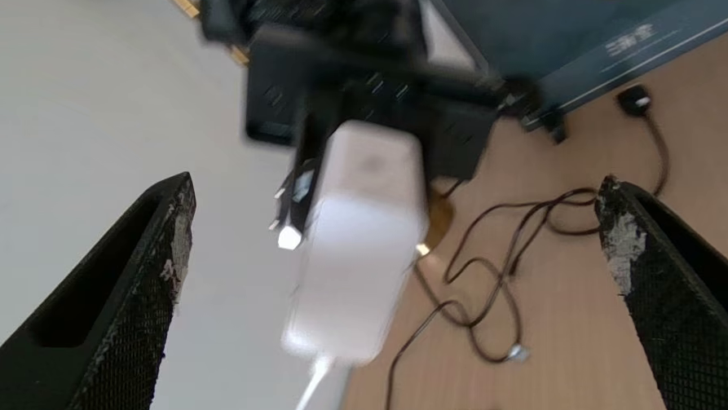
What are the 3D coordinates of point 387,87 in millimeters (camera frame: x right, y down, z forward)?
(9, -45, 207)

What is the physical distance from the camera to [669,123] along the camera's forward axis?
0.547 metres

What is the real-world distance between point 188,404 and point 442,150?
35.7cm

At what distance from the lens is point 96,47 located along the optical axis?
521 mm

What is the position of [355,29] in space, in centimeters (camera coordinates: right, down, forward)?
(-0.3, -7.4, 22.6)

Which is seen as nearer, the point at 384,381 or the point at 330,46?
the point at 330,46

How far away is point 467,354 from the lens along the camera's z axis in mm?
530

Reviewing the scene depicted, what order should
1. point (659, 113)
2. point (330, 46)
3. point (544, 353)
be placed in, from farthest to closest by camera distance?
1. point (659, 113)
2. point (544, 353)
3. point (330, 46)

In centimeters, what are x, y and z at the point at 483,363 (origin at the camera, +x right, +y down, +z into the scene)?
(11.4, 15.2, 50.7)

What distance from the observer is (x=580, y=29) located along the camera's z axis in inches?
24.35

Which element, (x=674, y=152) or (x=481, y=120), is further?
(x=674, y=152)

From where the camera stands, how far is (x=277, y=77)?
0.684ft

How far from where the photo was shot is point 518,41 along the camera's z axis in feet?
2.106

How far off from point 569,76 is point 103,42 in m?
0.530

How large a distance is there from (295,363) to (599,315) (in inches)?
11.91

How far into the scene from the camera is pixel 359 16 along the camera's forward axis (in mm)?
230

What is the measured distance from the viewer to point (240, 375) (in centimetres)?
50.4

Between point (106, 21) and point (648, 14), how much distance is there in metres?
0.579

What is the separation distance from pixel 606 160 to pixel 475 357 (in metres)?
0.257

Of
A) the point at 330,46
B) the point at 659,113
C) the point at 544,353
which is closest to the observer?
the point at 330,46

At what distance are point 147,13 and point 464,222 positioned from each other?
0.453m

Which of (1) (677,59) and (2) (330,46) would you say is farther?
(1) (677,59)

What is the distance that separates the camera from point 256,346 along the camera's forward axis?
20.93 inches
